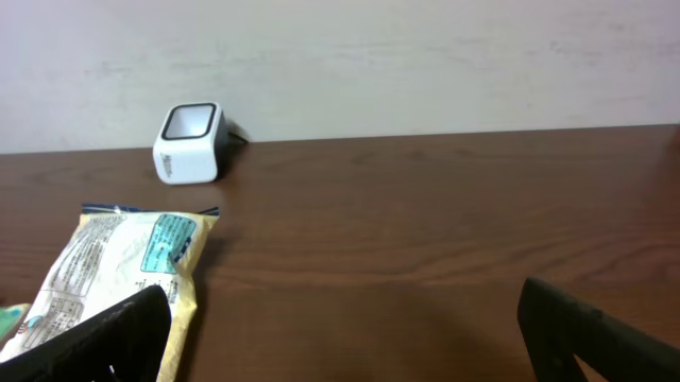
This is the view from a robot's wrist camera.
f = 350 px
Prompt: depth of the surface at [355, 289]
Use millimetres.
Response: It's 314 mm away.

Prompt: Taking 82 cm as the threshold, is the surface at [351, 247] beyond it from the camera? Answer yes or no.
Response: no

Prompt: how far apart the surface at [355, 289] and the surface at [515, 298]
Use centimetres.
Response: About 13.7 cm apart.

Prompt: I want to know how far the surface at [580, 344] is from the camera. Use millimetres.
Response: It's 73 mm away.

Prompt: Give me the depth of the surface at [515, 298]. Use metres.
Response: Depth: 0.291 m.

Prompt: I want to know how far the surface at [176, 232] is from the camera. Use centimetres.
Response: Around 30.1 cm.

